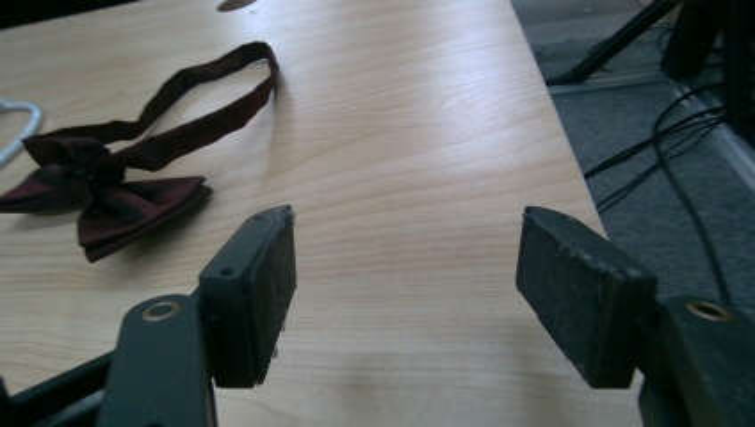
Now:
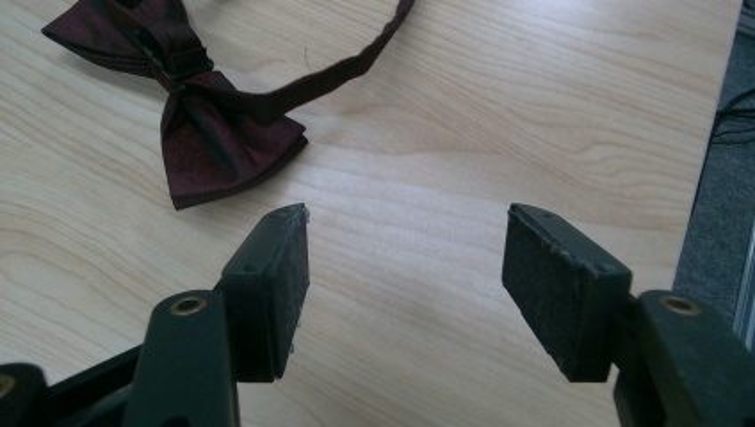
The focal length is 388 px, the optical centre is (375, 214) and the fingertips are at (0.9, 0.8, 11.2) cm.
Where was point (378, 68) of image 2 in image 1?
[260, 129]
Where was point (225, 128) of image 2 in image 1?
[131, 195]
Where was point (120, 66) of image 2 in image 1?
[50, 201]
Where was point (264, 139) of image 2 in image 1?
[171, 197]
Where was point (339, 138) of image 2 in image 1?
[239, 181]
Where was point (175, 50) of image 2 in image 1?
[80, 151]
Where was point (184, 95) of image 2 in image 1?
[98, 188]
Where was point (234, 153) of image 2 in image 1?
[139, 205]
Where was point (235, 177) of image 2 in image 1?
[142, 218]
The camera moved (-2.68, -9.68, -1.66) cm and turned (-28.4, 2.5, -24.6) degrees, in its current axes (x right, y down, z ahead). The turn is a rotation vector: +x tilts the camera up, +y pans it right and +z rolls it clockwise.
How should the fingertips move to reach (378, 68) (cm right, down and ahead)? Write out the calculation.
Same point in image 1: (260, 129)
Lens distortion: small
Without the rotation = (260, 129) rotated by (28.4, -2.5, 24.6) degrees = (313, -184)
Disparity in y = -184 - 68 = -252 px
Pixels from centre = -184 - 214 = -398 px
Depth = (focal length · move down - pixels from centre · move ahead) / disparity = (388 · (-9.68) - (-398) · (-1.66)) / (-252) = (-3755.84 - 660.68) / (-252) = -4416.52 / (-252) = 17.5 cm
Right of the camera = (x - centre x) · depth / focal length = (378 - 375) · 17.5 / 388 = 0.1 cm
Down from the camera = (y - centre y) · depth / focal length = (68 - 214) · 17.5 / 388 = -6.6 cm
From the fingertips = (right, down, depth) - fingertips = (0.1, -6.6, 17.5) - (0.9, 0.8, 11.2) = (-0.8, -7.4, 6.3) cm
Between the fingers? no
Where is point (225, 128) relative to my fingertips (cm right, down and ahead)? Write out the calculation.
Same point in image 1: (131, 195)
Lens distortion: small
Without the rotation = (131, 195) rotated by (28.4, -2.5, 24.6) degrees = (127, -166)
Disparity in y = -166 - 128 = -294 px
Pixels from centre = -166 - 214 = -380 px
Depth = (focal length · move down - pixels from centre · move ahead) / disparity = (388 · (-9.68) - (-380) · (-1.66)) / (-294) = (-3755.84 - 630.8) / (-294) = -4386.64 / (-294) = 14.9 cm
Right of the camera = (x - centre x) · depth / focal length = (225 - 375) · 14.9 / 388 = -5.8 cm
Down from the camera = (y - centre y) · depth / focal length = (128 - 214) · 14.9 / 388 = -3.3 cm
From the fingertips = (right, down, depth) - fingertips = (-5.8, -3.3, 14.9) - (0.9, 0.8, 11.2) = (-6.7, -4.1, 3.7) cm
Between the fingers? no
